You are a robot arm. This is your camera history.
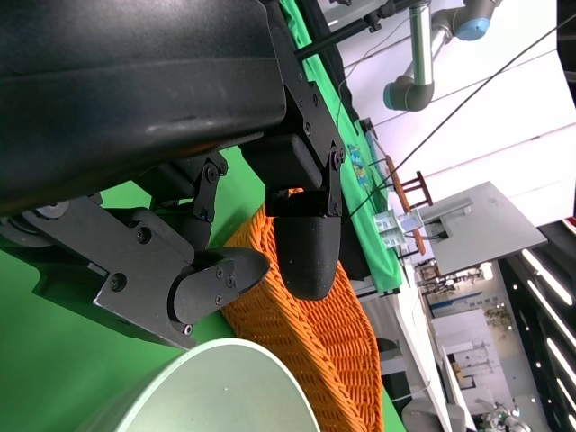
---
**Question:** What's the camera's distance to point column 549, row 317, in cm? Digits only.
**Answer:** 507.9

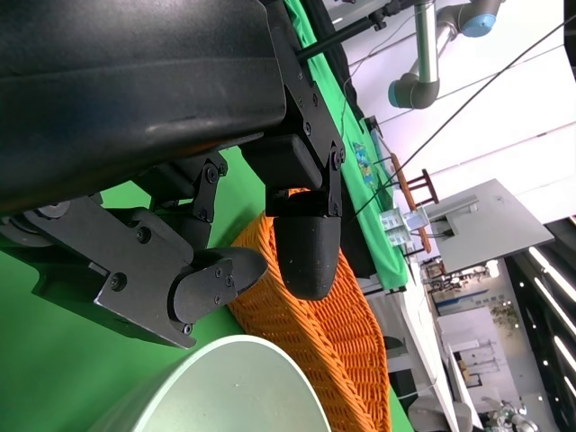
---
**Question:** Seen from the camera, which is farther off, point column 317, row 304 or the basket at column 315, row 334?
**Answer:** point column 317, row 304

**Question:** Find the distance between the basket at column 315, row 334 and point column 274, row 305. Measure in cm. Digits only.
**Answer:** 4.3

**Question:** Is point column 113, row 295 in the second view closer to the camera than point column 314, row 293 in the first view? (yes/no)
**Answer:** Yes

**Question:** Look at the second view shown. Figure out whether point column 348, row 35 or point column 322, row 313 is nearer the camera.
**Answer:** point column 322, row 313

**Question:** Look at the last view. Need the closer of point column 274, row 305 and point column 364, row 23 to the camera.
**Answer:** point column 274, row 305

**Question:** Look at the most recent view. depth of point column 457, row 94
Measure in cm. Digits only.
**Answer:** 177.4

